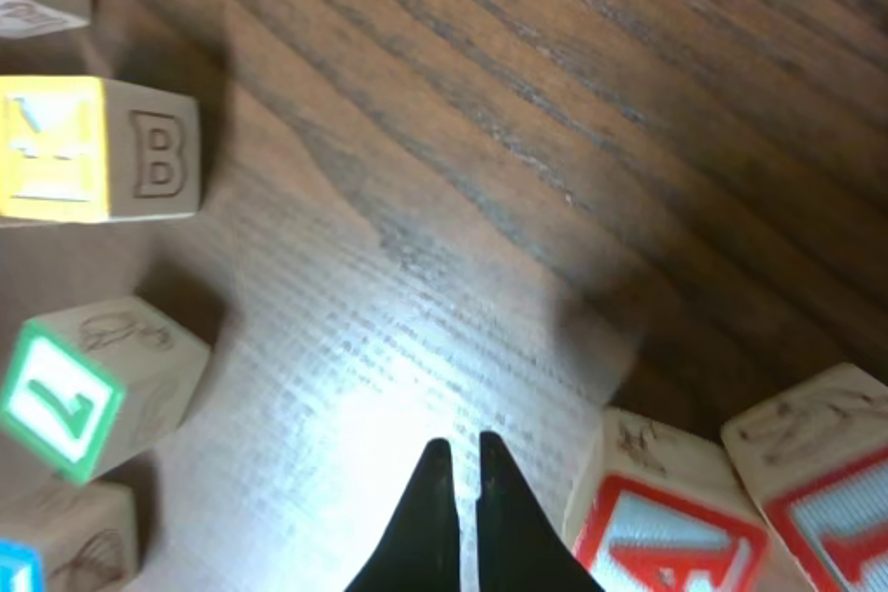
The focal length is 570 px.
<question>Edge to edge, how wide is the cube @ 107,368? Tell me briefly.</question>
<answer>Around 4.2 cm across.</answer>
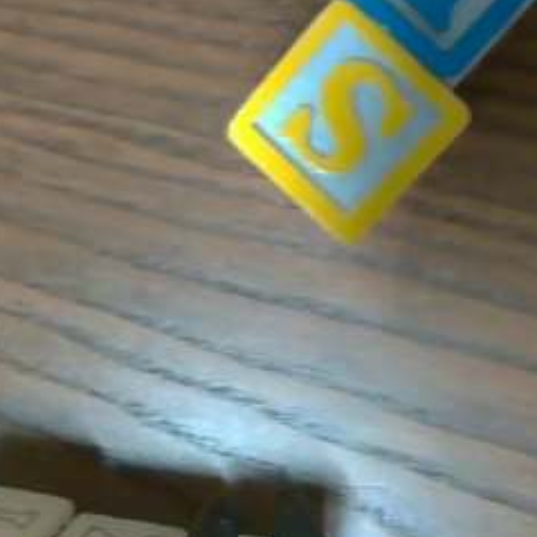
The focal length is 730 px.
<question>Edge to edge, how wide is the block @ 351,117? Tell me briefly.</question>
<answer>Around 3.0 cm across.</answer>
